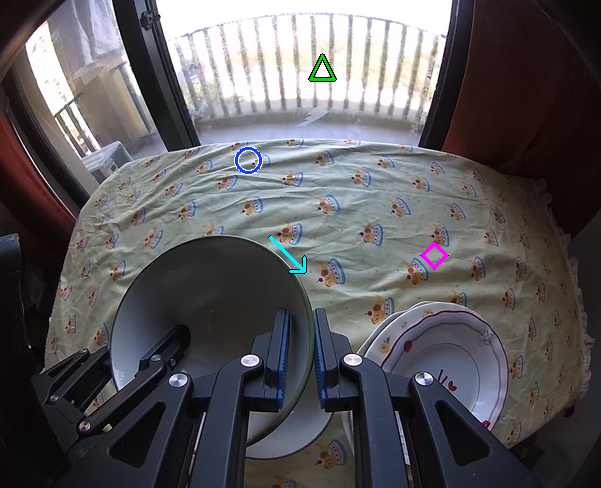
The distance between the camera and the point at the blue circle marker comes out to 16.1 inches.
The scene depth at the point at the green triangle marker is 17.3 inches.
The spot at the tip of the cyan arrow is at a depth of 11.6 inches.
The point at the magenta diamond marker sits 11.5 inches from the camera.
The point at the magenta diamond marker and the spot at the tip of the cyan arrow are 7.5 inches apart.
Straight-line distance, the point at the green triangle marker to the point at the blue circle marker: 13.2 inches.
